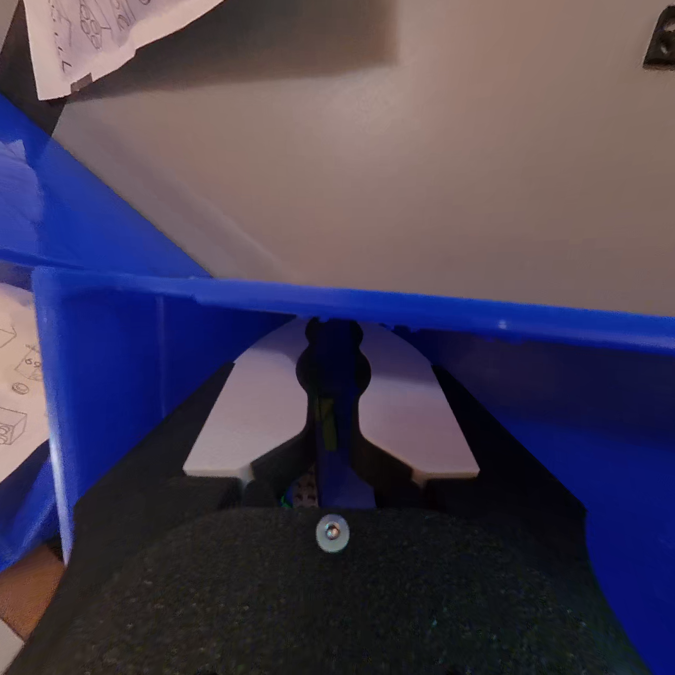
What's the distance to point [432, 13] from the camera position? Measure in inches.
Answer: Relative to the camera, point [432, 13] sits at a depth of 4.6 in.
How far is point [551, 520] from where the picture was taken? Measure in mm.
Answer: Point [551, 520] appears at a camera distance of 55 mm.
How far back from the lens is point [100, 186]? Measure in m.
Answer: The distance between the lens and point [100, 186] is 0.153 m.
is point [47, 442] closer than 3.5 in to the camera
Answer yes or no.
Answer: no
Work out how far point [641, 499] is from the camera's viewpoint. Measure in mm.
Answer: From the viewpoint of this photo, point [641, 499] is 137 mm away.
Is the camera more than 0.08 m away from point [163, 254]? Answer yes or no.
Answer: yes
